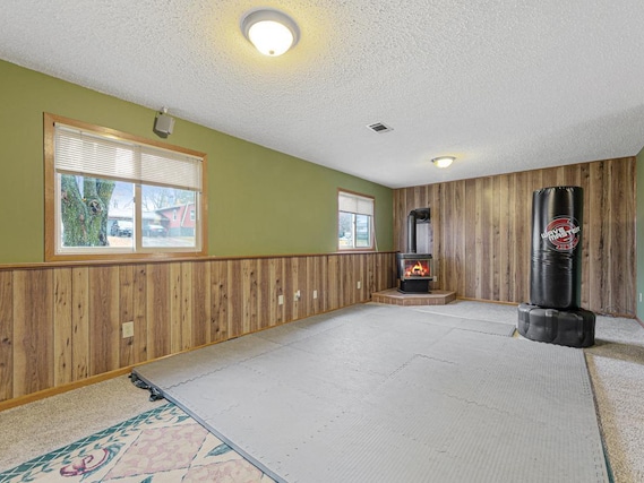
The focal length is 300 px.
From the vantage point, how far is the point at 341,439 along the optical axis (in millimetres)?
1720

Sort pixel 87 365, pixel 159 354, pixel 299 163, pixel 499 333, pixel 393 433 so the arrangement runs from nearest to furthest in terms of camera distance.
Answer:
pixel 393 433, pixel 87 365, pixel 159 354, pixel 499 333, pixel 299 163

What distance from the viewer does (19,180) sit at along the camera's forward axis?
2243 mm

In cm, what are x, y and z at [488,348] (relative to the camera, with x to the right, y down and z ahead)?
(177, 115, 318)

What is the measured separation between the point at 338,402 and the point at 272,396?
49 cm

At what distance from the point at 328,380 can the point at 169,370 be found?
1.43 meters

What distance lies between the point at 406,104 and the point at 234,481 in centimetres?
309

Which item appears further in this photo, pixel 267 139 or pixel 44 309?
pixel 267 139

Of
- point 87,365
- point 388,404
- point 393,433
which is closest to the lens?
point 393,433

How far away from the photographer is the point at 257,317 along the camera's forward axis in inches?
153

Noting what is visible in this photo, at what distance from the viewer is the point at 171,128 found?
2989 mm

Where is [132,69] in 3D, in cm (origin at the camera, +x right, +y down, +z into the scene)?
(-144, -131, 230)

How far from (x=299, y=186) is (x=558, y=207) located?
335cm

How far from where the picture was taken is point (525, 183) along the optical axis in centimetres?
541

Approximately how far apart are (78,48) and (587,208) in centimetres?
666

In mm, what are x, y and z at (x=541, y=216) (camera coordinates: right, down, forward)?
(2607, -296, 3533)

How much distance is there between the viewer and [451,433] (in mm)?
1756

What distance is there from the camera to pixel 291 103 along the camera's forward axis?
2.86 metres

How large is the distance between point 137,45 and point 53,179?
1259 mm

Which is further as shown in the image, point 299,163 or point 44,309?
point 299,163

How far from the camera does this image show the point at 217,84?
2.51m

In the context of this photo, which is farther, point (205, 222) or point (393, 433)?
point (205, 222)

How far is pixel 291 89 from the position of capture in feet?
8.52
